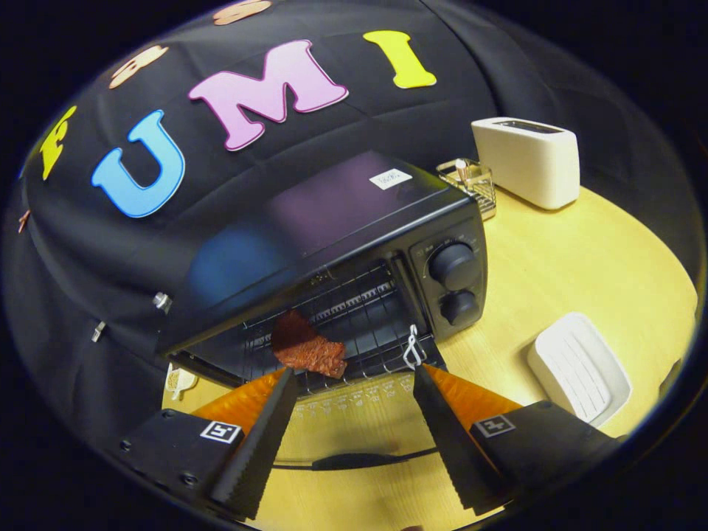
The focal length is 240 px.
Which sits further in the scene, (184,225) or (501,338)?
(184,225)

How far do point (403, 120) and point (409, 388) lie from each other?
697 mm

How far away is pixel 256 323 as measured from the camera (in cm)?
32.6

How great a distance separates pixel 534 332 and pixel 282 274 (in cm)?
27.9

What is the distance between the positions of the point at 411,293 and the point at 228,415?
0.153 m

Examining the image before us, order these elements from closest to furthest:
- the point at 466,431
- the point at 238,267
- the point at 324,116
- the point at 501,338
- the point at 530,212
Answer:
the point at 466,431, the point at 238,267, the point at 501,338, the point at 530,212, the point at 324,116

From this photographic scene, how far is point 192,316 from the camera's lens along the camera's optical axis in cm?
17.4

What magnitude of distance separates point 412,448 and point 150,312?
884 mm

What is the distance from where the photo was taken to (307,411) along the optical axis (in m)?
0.255

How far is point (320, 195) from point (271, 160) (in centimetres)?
41.9

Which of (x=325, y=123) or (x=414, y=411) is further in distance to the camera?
(x=325, y=123)

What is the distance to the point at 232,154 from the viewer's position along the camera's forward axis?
19.59 inches

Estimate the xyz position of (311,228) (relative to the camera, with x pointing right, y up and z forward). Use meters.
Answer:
(-0.033, 0.034, 0.186)

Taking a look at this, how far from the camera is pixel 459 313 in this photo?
0.189 metres

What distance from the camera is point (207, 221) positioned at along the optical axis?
57.3 cm

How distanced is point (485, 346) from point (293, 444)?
0.921ft

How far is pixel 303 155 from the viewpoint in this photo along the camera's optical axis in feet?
1.810

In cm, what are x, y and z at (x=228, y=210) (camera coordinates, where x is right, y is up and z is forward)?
(-33.7, 17.4, 57.8)

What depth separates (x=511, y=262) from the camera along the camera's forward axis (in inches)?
12.05

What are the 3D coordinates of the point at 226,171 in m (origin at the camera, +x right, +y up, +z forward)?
(-0.326, 0.283, 0.518)

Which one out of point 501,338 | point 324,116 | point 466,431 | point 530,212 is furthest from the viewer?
point 324,116

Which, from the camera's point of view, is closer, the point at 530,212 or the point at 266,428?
the point at 266,428

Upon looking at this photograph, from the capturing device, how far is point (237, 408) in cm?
8.5
